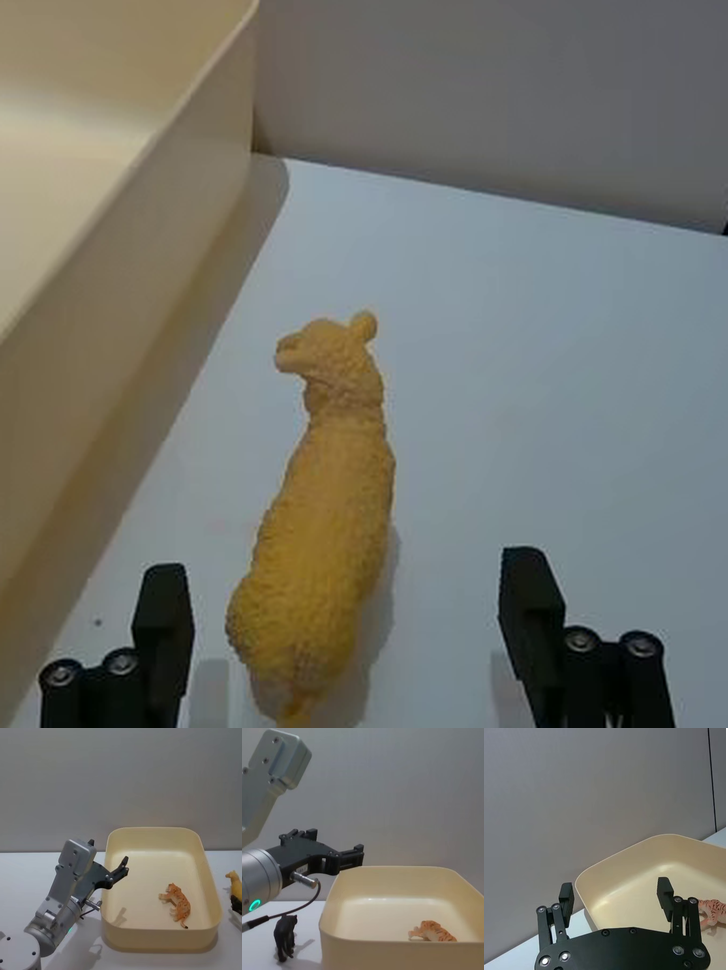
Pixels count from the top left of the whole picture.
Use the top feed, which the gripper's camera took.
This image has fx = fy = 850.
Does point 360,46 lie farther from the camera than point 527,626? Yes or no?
Yes
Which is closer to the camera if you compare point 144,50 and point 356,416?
Point 356,416
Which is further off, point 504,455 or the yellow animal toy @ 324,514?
Point 504,455
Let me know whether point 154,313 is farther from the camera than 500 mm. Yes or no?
No
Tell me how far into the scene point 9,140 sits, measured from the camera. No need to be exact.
346 mm
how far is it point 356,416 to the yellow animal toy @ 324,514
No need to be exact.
25 mm
